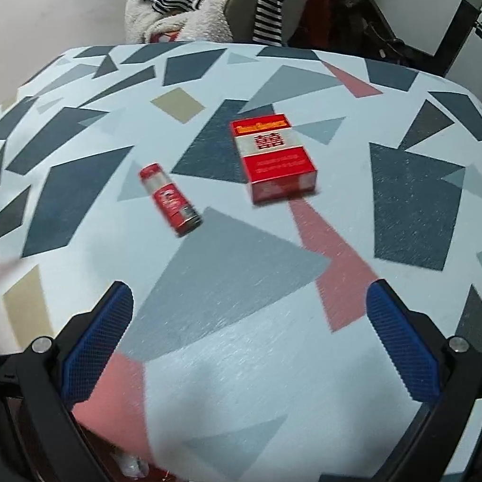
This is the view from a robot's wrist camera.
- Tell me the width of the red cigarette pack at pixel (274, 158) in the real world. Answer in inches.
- ~2.2in.
